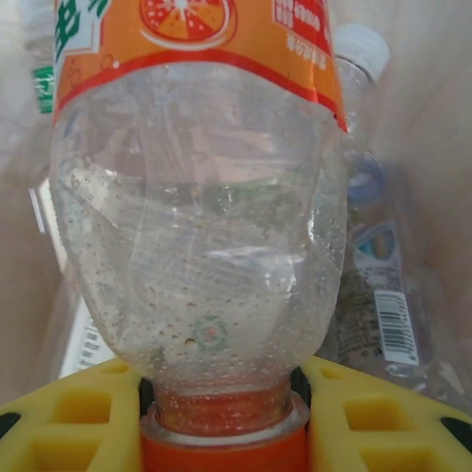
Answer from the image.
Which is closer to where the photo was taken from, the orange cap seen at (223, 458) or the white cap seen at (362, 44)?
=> The orange cap.
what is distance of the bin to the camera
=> 190 mm.
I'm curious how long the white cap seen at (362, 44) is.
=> 31 mm.
